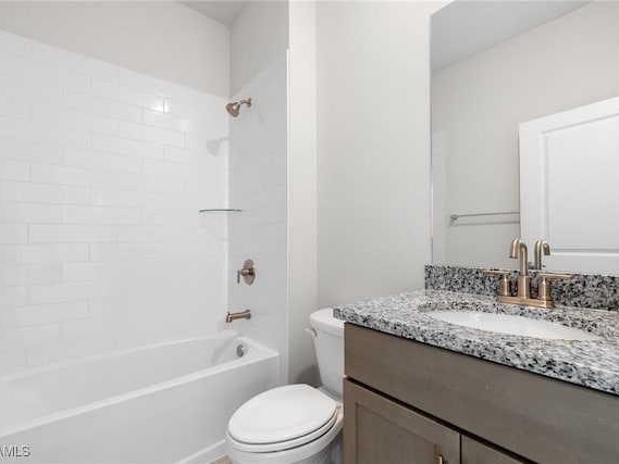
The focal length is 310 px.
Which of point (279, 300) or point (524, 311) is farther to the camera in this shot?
point (279, 300)

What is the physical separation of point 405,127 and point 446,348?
1034 millimetres

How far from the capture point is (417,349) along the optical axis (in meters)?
0.69

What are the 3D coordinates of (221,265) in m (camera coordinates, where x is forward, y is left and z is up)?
(2.22, 0.64, -0.24)

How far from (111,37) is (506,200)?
2267mm

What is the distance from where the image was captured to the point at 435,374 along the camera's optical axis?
0.66 m

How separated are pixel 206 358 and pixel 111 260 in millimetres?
862

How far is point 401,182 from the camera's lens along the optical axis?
4.57 ft

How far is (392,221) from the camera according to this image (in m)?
1.43

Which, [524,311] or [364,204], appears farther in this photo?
[364,204]

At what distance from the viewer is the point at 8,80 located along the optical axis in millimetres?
1517

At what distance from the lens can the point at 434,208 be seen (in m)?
1.28

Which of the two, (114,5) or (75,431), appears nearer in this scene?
(75,431)

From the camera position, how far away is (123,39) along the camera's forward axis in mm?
1853

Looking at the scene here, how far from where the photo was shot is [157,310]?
194 cm

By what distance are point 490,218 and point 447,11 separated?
33.3 inches

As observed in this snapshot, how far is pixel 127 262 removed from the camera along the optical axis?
6.06 feet

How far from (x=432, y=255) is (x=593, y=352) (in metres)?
0.74

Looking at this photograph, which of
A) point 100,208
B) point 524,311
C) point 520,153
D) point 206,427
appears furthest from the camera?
point 100,208

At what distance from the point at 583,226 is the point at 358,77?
46.0 inches

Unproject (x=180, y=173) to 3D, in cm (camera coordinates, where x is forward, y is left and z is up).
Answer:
(205, 87, 40)

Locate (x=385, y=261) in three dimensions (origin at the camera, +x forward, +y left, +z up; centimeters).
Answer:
(146, -36, -14)

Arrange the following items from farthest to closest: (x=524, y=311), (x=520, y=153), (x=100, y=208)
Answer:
(x=100, y=208) → (x=520, y=153) → (x=524, y=311)
